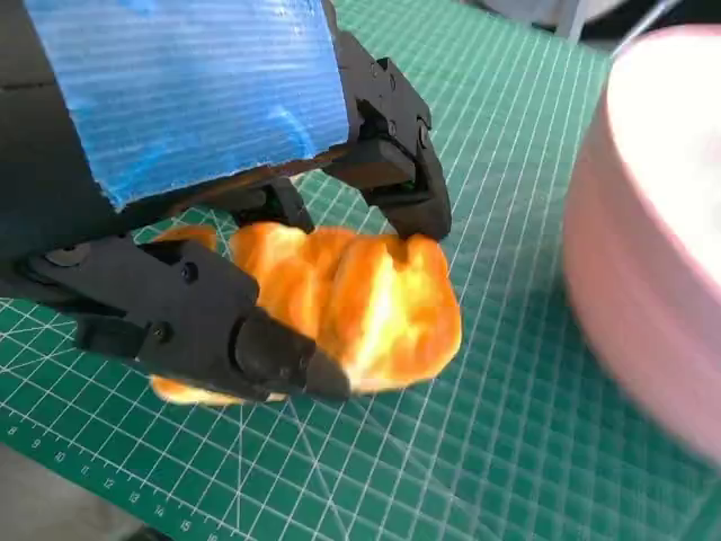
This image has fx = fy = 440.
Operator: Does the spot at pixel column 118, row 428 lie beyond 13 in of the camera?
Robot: no
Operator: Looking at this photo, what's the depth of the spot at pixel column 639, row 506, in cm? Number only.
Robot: 16.6
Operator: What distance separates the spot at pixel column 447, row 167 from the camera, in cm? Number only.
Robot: 25.8
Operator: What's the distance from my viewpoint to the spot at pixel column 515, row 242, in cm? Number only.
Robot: 23.3
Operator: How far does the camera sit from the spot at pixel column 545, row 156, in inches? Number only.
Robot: 11.0
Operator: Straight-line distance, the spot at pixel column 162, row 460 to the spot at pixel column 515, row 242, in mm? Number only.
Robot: 189
